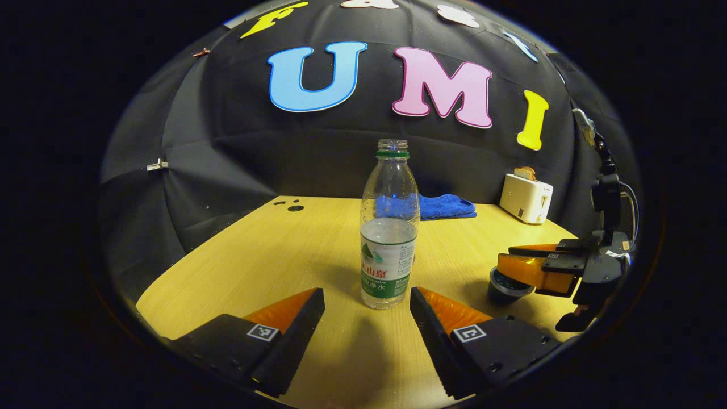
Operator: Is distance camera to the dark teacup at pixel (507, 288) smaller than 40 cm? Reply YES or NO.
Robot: YES
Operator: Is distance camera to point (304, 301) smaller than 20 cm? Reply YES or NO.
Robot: YES
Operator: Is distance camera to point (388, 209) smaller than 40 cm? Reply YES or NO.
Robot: YES
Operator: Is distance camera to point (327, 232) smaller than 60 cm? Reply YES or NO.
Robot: YES
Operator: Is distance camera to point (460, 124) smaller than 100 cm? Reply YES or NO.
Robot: YES
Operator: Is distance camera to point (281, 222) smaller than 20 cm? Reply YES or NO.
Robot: NO
